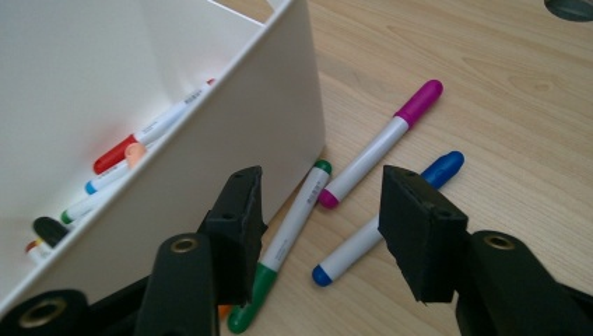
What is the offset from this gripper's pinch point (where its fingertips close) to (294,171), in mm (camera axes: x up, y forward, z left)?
(4, 100, 10)

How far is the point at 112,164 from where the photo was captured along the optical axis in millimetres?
263

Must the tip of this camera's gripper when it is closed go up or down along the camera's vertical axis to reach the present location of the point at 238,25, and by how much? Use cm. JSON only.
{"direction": "up", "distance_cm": 10.8}

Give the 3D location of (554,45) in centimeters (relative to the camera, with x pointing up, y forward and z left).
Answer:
(10.2, 25.1, -21.5)

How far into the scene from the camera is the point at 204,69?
0.28 m

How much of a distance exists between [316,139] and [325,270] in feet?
0.30

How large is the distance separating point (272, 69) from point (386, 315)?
168mm

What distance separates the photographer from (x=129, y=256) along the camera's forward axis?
99 mm

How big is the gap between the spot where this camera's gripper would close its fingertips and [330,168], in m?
0.12

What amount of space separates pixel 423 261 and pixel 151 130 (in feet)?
0.84

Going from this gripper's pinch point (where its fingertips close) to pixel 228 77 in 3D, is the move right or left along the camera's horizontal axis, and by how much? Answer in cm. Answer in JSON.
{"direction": "left", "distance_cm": 3.6}

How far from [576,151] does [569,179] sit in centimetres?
2.3

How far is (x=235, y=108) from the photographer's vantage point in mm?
132

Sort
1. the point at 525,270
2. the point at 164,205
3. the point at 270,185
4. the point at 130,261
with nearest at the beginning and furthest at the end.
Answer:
the point at 525,270, the point at 130,261, the point at 164,205, the point at 270,185

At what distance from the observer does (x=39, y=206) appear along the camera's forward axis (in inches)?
9.90

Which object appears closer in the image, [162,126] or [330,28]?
[162,126]

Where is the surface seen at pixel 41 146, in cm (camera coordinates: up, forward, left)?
(1.7, 23.4, 19.7)

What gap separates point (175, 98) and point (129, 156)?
7.7 centimetres

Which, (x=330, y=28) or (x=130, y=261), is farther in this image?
(x=330, y=28)

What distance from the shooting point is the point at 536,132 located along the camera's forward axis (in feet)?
0.74

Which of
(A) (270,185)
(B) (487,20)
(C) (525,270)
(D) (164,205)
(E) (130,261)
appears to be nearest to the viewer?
(C) (525,270)

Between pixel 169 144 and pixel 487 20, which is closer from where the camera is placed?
pixel 169 144

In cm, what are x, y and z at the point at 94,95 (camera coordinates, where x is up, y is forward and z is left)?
(5.9, 24.6, 16.4)

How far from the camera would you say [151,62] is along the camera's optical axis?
26.7 centimetres

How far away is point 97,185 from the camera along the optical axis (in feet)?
0.83

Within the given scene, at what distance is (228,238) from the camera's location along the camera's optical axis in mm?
71
